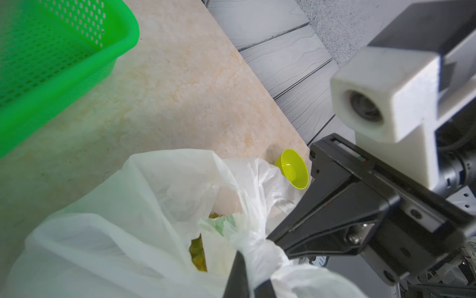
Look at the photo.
Across and up/down, how far is the knot located at <255, 248> from where the TCP is pointing?
Answer: 0.6 cm right and 1.2 cm up.
